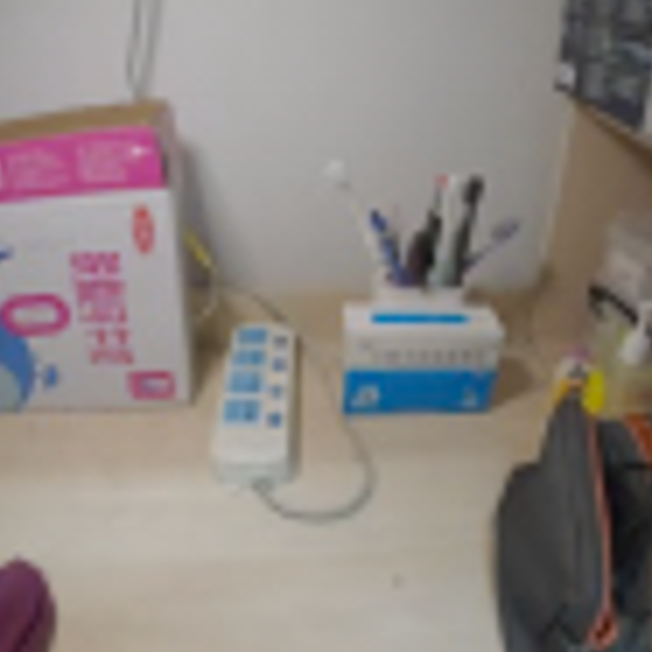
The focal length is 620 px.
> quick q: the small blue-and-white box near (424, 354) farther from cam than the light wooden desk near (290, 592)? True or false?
true
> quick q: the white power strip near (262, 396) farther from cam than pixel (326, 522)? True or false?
true
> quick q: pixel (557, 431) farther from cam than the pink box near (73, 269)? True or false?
false
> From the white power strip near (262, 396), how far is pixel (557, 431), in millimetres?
265 mm
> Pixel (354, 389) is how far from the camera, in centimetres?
57.4 cm
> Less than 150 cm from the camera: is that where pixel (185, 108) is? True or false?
true
